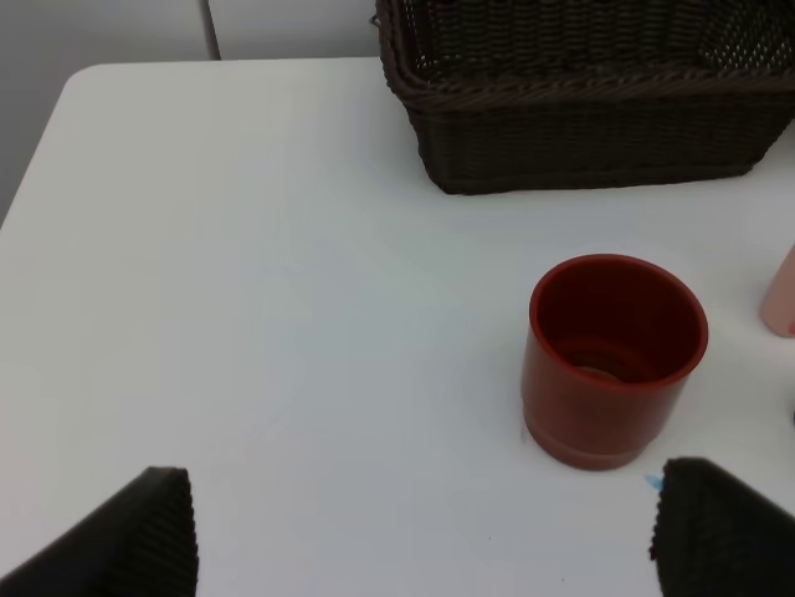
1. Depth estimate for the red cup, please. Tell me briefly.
I'd estimate 44 cm.
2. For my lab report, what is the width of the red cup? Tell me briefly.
Roughly 8 cm.
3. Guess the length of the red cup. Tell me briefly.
That's around 11 cm.
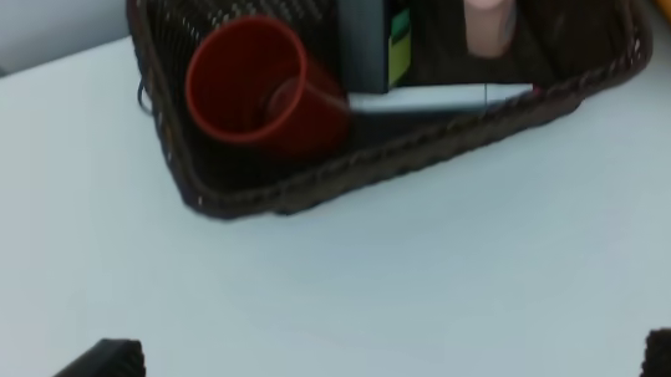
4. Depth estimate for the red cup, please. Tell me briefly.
I'd estimate 52 cm.
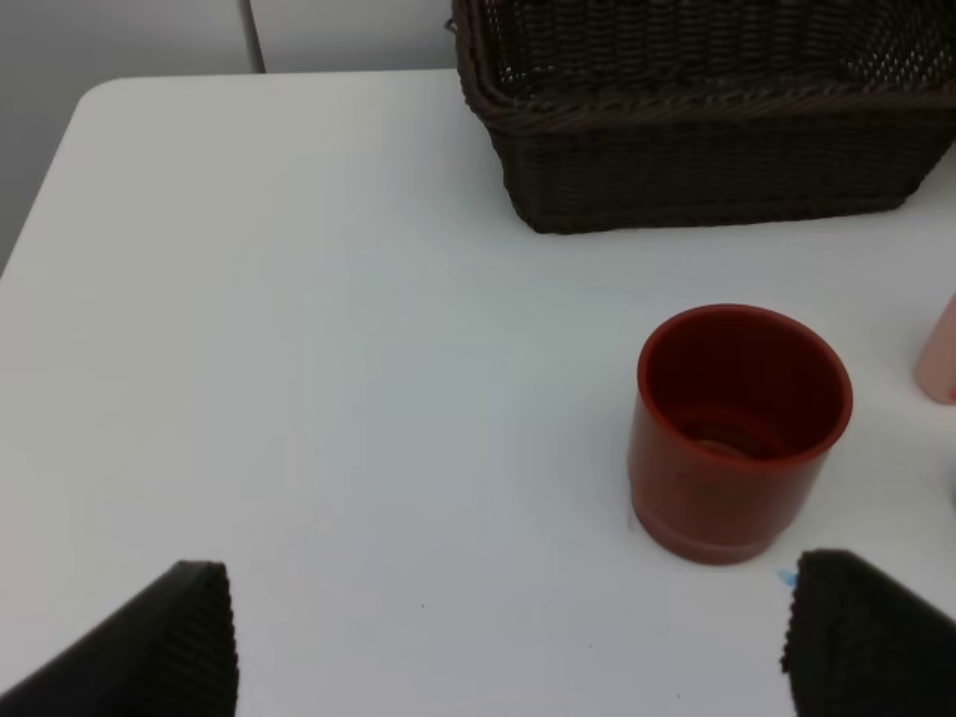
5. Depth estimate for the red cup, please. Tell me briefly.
I'd estimate 44 cm.
